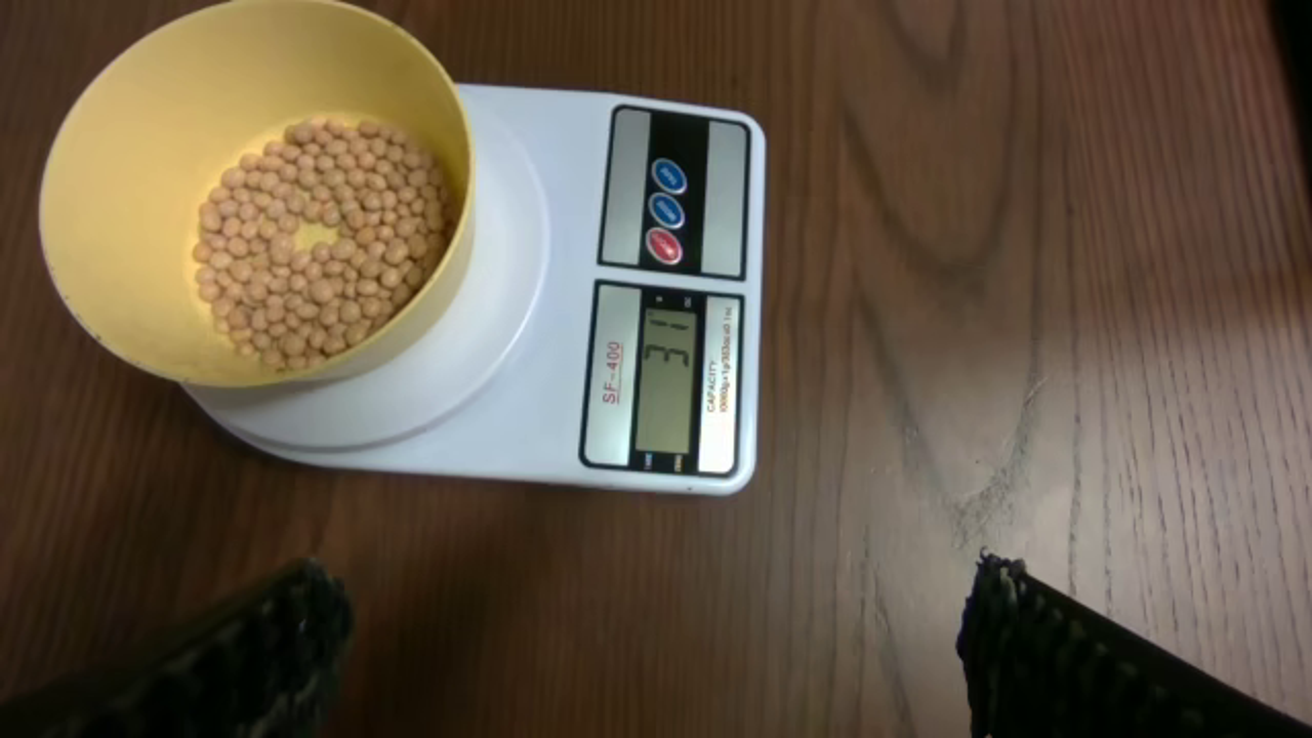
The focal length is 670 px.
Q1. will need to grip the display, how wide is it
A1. 1.8 centimetres

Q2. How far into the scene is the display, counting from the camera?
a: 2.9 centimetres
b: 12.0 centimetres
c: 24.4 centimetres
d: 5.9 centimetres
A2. c

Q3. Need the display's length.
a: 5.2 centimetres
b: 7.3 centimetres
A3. a

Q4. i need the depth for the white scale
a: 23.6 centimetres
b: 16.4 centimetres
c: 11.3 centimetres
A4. a

